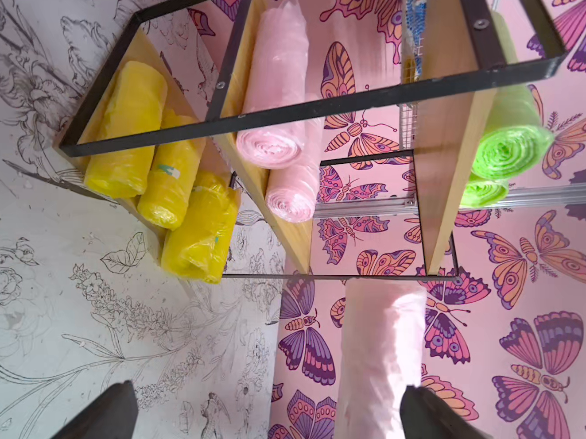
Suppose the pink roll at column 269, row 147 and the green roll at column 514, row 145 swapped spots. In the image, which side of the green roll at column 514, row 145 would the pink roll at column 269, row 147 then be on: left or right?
right
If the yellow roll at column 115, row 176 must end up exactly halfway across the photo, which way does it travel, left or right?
right
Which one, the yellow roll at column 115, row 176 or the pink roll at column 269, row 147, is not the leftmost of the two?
the pink roll
